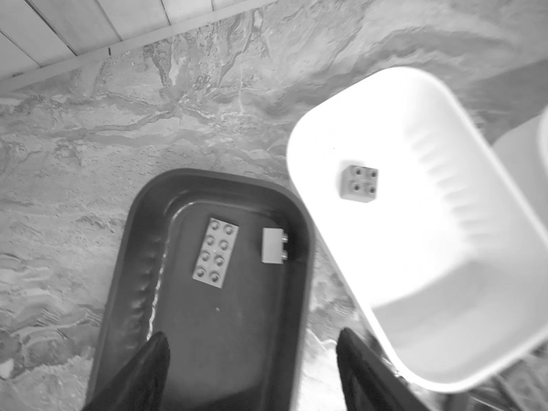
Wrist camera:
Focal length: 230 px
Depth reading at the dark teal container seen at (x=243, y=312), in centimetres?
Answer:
24.5cm.
